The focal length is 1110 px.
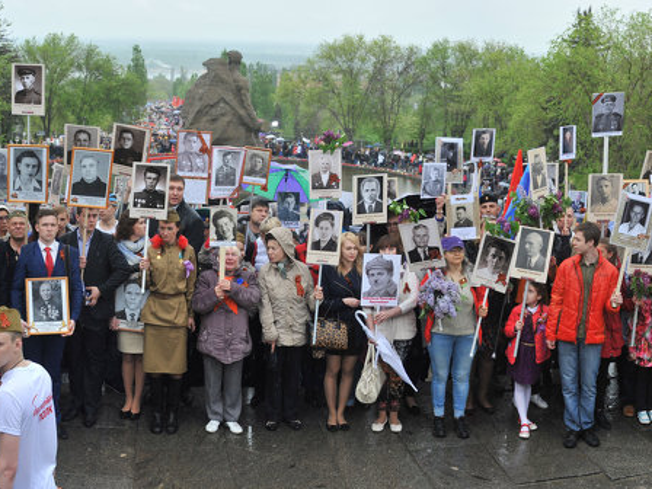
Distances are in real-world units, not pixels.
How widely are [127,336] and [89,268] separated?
695mm

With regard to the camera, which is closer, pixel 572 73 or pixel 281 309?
pixel 281 309

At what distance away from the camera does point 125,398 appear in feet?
33.8

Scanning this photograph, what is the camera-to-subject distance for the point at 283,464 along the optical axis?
29.7 ft

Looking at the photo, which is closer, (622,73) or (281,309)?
(281,309)

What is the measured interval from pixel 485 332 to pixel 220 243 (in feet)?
8.85

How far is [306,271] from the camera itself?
9821mm

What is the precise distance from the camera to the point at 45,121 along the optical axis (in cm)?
7272

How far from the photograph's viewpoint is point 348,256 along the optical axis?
383 inches

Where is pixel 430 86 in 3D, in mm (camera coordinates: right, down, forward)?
(7233, -11155, 79460)

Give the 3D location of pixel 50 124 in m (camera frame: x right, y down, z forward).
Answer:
(-18.86, -8.22, 74.34)

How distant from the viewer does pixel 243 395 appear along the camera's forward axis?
1076 centimetres

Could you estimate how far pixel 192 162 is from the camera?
12233 millimetres

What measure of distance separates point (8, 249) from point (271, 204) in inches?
155

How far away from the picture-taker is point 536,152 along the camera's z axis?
1364 centimetres

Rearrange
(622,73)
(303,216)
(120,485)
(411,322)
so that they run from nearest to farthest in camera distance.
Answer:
(120,485) < (411,322) < (303,216) < (622,73)

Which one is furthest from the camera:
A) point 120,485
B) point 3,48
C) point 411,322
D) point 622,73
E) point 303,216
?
point 3,48

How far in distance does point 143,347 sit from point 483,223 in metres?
3.60

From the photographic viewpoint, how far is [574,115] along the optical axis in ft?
156

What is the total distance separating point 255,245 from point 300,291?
903mm

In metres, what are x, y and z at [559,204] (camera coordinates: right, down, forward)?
(2.31, -0.40, 11.35)

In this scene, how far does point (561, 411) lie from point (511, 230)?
1800mm

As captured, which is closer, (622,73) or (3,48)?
(622,73)
